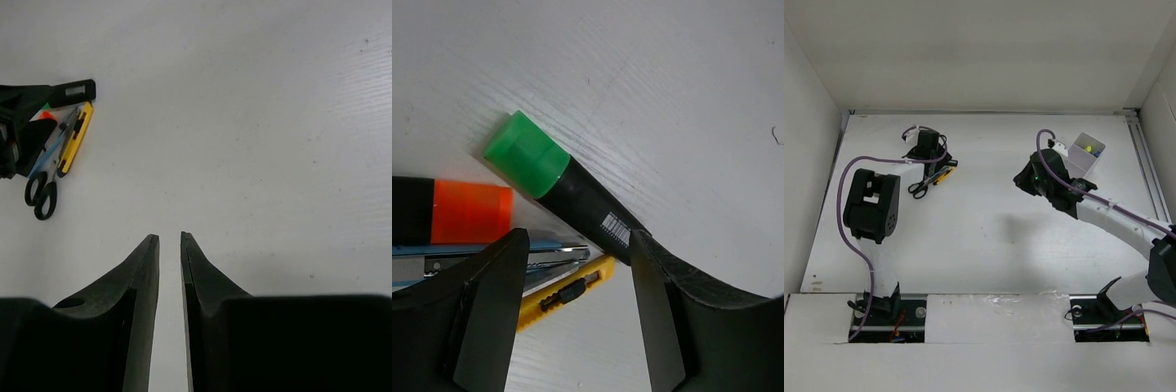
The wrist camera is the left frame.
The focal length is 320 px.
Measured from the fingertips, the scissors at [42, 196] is 34.2 centimeters away.
